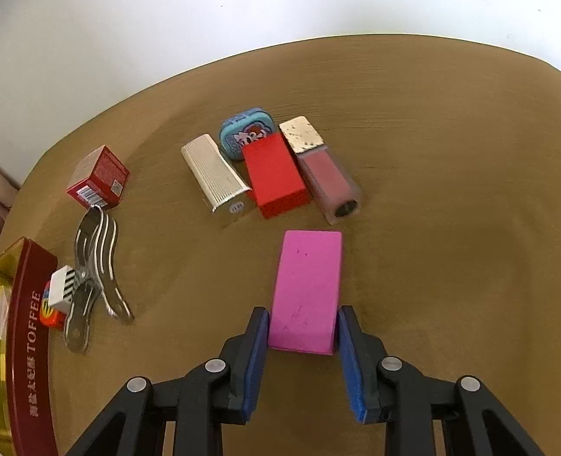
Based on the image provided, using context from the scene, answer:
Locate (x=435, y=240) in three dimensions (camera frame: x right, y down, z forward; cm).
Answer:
(10.2, 0.7, 15.5)

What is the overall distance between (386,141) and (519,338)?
0.607ft

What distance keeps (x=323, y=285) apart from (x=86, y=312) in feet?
0.725

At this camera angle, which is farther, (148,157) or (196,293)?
(148,157)

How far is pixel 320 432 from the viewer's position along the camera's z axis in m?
0.116

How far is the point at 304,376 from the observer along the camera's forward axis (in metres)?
0.135

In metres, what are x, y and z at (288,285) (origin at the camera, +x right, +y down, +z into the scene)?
(0.004, 0.028, 0.129)

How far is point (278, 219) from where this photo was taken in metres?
0.187

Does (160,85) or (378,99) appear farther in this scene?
(160,85)

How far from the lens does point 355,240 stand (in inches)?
6.65

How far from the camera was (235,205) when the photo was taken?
184mm

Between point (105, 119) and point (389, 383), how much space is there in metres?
0.565

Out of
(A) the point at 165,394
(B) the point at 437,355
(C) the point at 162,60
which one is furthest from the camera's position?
(C) the point at 162,60

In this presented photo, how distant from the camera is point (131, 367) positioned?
161mm

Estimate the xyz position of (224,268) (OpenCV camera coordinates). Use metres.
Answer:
(-0.039, 0.028, 0.181)

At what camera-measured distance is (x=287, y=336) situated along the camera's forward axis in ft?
0.368

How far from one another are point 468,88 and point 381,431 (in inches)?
13.20

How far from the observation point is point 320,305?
0.118 meters

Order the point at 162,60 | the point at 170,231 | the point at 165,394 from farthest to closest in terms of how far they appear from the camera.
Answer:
the point at 162,60 > the point at 170,231 > the point at 165,394

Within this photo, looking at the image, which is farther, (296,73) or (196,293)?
(296,73)

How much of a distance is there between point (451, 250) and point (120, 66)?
559 millimetres

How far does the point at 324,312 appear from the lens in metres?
0.115
